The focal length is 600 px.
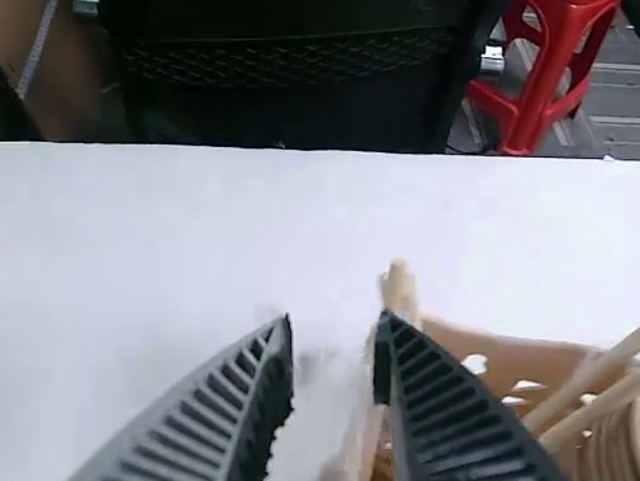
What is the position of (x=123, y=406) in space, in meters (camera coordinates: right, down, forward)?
(-0.105, 0.089, 0.327)

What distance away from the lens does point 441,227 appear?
1.369ft

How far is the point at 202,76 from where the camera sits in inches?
27.08

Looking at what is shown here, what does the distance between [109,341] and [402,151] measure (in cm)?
56.2

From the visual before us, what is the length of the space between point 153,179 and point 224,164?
0.166 feet

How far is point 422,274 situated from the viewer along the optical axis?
0.393 m

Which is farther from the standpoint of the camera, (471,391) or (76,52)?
(76,52)

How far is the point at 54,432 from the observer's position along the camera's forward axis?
0.316 meters

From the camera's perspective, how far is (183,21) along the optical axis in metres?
0.640

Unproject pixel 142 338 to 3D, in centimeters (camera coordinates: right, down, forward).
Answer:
(-10.2, 5.6, 35.0)

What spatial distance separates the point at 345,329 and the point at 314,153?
0.479ft

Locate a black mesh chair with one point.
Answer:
(302, 31)

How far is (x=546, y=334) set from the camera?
376mm

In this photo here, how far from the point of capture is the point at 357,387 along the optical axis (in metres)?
0.345

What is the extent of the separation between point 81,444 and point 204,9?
47.1cm

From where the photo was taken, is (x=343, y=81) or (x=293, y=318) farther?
(x=343, y=81)

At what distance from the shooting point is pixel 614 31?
1.836 m

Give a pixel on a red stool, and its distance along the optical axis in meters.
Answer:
[553,31], 1.253 meters
